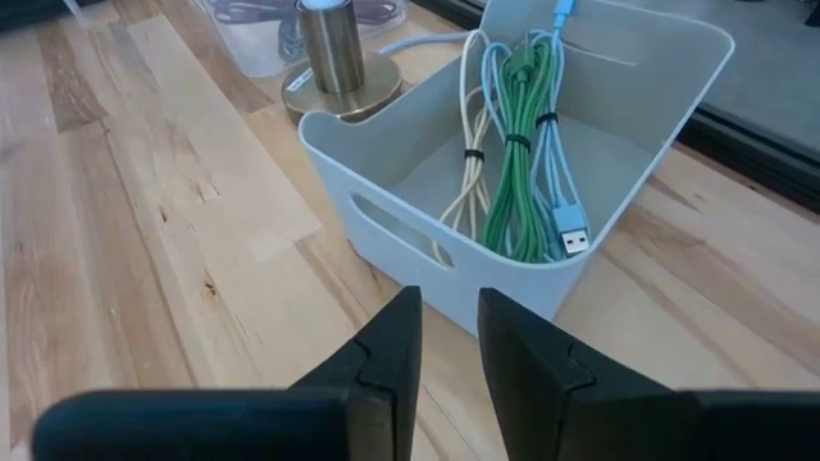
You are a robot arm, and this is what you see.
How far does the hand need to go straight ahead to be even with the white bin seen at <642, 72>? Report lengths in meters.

0.171

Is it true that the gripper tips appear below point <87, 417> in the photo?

no

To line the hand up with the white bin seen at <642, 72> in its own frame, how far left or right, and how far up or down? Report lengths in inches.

5.0 right, 2.3 up

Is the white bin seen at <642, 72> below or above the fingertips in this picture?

above

